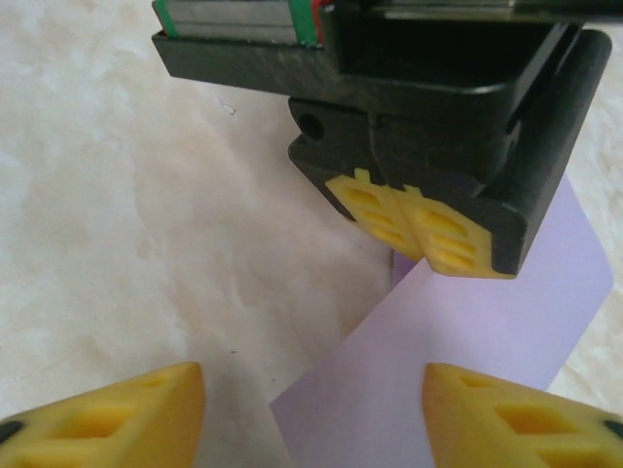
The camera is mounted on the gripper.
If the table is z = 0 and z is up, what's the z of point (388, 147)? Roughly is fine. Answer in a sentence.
Its height is 9 centimetres.
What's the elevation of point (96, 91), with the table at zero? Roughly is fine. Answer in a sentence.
It's 0 centimetres up.
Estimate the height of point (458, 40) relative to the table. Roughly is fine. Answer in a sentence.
Its height is 10 centimetres.
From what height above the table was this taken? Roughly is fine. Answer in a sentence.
The camera is at 13 centimetres.
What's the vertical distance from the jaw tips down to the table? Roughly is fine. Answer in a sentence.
I'd estimate 4 centimetres.
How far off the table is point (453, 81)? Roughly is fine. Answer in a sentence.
Its height is 10 centimetres.
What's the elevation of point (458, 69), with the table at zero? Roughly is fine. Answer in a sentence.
Its height is 10 centimetres.
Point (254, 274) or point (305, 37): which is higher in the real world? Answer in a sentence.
Point (305, 37) is higher.
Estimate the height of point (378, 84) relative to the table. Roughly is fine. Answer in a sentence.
Its height is 10 centimetres.
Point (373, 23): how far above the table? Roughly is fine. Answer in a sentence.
It's 10 centimetres up.
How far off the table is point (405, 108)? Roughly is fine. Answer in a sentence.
It's 10 centimetres up.
